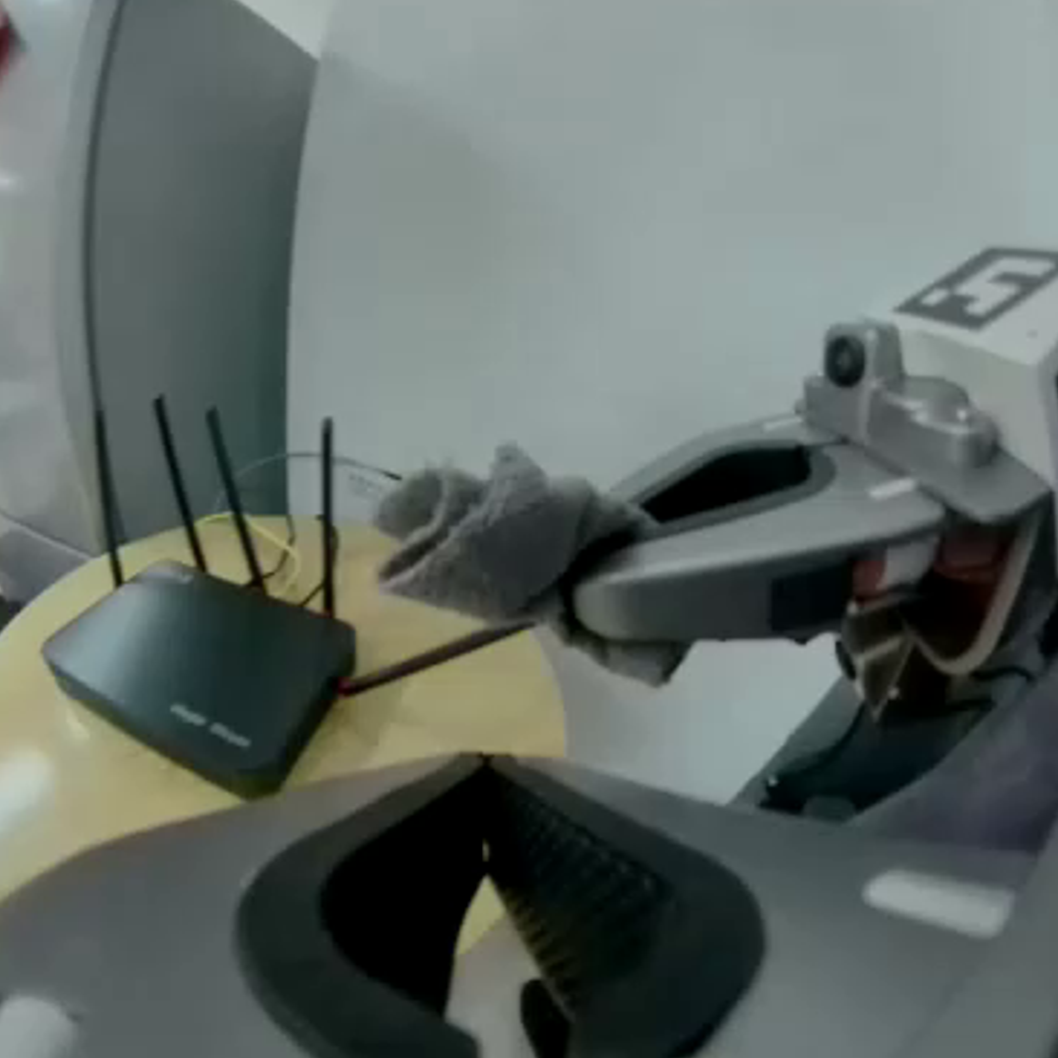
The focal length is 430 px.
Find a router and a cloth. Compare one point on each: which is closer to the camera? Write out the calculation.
Router: at (224, 677), depth ≈ 31.7 cm
Cloth: at (487, 547), depth ≈ 10.4 cm
Depths: 10.4 < 31.7
Answer: cloth
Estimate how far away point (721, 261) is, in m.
0.340
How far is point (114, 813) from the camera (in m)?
0.232
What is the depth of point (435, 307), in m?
0.482
